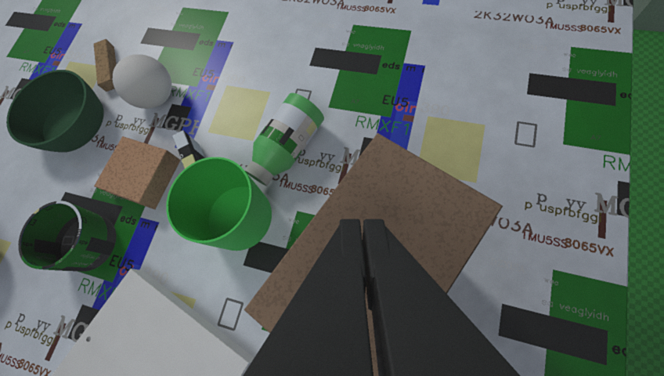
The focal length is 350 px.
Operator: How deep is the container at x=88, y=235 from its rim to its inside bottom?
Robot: 0.047 m
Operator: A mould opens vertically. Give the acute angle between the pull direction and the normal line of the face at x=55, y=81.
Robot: 79°
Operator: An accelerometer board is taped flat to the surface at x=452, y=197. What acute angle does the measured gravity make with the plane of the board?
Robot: 90°
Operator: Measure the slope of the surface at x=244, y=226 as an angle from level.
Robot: 87°
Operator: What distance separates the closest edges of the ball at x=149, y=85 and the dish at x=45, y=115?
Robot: 0.039 m
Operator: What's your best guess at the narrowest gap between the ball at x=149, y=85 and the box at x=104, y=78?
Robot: 0.037 m
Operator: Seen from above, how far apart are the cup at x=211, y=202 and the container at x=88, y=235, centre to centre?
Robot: 0.189 m
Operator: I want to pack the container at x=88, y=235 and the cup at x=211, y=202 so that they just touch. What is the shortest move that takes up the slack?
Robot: 0.110 m
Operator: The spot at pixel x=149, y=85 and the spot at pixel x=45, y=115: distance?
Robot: 0.196 m
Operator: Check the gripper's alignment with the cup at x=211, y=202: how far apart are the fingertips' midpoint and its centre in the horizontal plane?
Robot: 0.171 m
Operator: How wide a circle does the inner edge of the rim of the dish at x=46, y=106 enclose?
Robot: 0.106 m
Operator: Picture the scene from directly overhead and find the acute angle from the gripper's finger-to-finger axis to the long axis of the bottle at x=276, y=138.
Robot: 58°
